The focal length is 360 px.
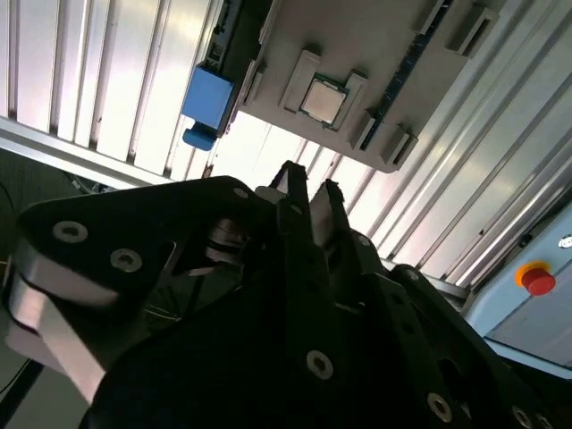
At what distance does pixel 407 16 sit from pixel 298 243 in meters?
0.279

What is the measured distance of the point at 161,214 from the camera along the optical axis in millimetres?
87

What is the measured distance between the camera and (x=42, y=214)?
0.231ft

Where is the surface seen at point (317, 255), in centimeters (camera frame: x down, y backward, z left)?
(1.2, -9.7, -0.9)

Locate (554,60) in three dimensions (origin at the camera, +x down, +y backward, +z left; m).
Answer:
(-0.137, -0.316, -0.243)

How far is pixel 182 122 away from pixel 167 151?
36 mm

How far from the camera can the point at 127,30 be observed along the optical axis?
12.27 inches

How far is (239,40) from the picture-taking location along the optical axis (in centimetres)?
17.2

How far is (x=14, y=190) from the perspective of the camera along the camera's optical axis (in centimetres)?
133.9

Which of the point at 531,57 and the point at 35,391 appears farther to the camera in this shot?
the point at 35,391

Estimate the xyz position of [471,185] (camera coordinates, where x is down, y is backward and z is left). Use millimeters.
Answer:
(-30, -382, -203)

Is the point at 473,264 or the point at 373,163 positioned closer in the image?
the point at 373,163

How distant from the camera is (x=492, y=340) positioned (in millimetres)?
457

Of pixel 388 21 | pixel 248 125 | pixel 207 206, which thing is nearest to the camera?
pixel 207 206

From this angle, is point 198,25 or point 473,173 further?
point 473,173

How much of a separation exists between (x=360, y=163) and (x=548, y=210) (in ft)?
0.733

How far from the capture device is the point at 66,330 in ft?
0.209

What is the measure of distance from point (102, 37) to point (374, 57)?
243 millimetres

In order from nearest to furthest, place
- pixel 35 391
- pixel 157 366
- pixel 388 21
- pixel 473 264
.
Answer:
pixel 157 366 → pixel 388 21 → pixel 473 264 → pixel 35 391

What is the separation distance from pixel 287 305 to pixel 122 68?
0.334 meters

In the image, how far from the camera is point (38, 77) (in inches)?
13.15

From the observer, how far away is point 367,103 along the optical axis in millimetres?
331

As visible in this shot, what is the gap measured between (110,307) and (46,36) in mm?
356
